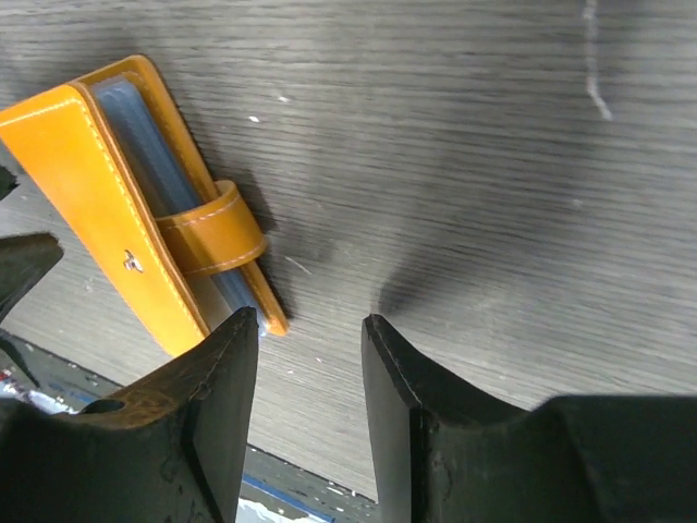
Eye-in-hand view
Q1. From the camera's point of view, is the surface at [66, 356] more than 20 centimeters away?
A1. Yes.

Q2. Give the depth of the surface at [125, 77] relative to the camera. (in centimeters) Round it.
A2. 12 centimeters.

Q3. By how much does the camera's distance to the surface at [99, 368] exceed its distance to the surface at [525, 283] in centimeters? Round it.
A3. 21 centimeters.

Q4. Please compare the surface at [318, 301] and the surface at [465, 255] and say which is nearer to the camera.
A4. The surface at [465, 255].

